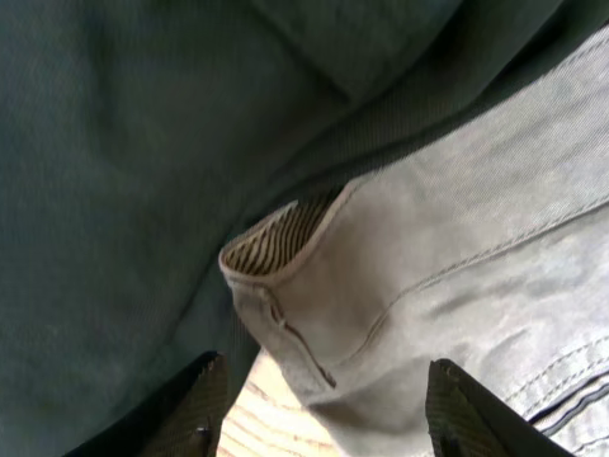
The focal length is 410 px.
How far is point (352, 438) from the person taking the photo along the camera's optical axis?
0.448ft

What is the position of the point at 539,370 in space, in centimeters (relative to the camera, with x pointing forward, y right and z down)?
(12.2, 7.2, 4.4)

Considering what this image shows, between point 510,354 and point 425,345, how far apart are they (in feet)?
0.086

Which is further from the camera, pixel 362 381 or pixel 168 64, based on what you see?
pixel 362 381

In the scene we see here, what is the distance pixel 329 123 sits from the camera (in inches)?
3.86

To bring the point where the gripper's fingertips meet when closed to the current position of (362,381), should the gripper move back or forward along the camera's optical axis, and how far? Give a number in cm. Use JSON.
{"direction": "forward", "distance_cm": 3.4}

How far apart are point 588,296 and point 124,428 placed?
0.120m

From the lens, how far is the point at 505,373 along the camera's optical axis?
12.3 cm

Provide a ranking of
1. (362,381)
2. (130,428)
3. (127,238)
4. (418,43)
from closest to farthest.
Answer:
(130,428), (418,43), (127,238), (362,381)

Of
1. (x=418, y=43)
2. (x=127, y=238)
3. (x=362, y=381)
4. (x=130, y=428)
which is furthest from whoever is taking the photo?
(x=362, y=381)

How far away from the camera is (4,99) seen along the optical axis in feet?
0.320

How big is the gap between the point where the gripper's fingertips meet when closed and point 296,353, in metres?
0.032

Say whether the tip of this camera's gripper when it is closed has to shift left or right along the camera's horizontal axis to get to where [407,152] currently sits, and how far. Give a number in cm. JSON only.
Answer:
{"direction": "right", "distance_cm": 2.0}

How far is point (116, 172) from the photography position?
101mm

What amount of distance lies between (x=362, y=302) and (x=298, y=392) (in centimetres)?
3.9

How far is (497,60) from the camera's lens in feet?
0.281

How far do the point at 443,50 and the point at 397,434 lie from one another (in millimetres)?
115

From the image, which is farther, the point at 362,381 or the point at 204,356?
the point at 362,381

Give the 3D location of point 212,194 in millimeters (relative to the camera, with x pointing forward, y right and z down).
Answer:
(106, -23, -8)

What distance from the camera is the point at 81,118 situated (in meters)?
0.097

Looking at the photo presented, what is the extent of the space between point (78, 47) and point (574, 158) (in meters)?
0.124

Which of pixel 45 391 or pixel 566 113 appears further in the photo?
pixel 45 391

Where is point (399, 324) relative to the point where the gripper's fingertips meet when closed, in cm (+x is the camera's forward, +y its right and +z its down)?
(2.8, 2.3, -0.5)

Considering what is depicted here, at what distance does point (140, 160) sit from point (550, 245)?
0.109 m

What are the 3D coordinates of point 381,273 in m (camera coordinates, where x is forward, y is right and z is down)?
(0.119, 0.023, 0.013)

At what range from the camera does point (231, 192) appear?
10.6cm

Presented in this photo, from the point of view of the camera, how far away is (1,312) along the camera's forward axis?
4.61 inches
